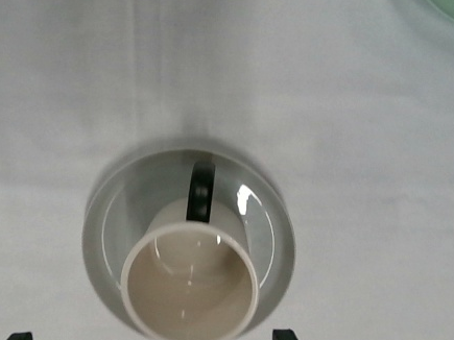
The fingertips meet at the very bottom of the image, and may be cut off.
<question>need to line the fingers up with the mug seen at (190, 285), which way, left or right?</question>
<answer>right</answer>
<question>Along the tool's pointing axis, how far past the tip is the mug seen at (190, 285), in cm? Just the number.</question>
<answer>18.9</answer>
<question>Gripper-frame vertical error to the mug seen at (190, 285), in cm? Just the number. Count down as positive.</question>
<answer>4.6</answer>
